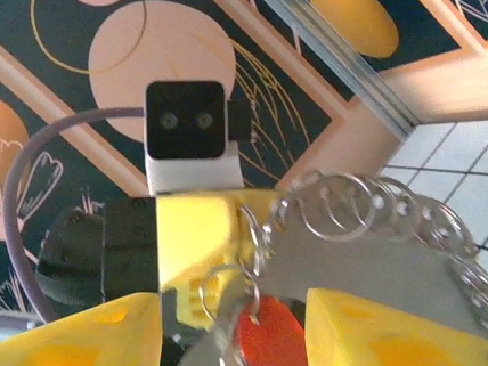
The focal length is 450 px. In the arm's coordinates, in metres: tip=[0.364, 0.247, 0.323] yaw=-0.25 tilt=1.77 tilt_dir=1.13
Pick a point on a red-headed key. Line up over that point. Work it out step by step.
Red-headed key: at (270, 341)
Going straight down, the gripper lands: below the picture
Offset right in the picture: about -0.015 m
Offset up in the picture: about 0.040 m
Picture right, in the arm's axes = (cos(yaw), sin(yaw)) = (cos(-0.25), sin(-0.25)) = (0.969, -0.247)
Picture up, in the arm's axes = (-sin(yaw), cos(yaw)) = (0.247, 0.969)
Move = offset right * picture right + offset up * picture up = -0.015 * (0.969, -0.247) + 0.040 * (0.247, 0.969) = (-0.005, 0.042) m
Target = tip + move = (0.364, 0.247) + (-0.005, 0.042) = (0.359, 0.289) m
Distance to move = sqrt((-0.005)^2 + 0.042^2) = 0.042 m
Lined up before the move (within 0.02 m)? 0.042 >= 0.02, so no
